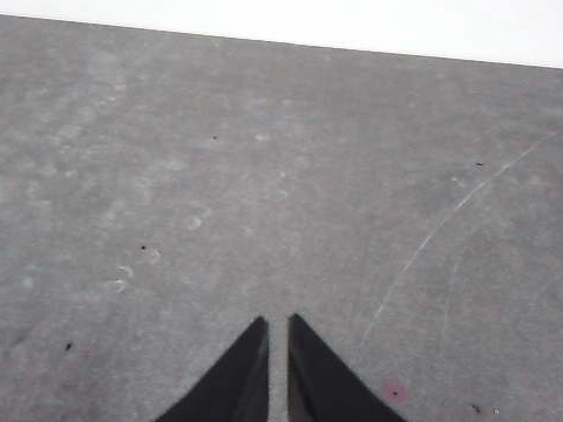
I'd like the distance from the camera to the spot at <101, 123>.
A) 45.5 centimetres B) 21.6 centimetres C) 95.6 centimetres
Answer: A
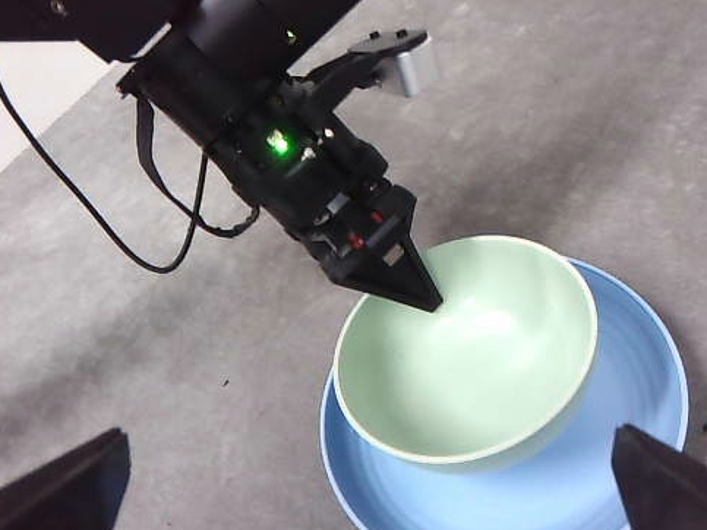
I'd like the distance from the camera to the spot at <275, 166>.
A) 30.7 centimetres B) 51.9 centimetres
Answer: A
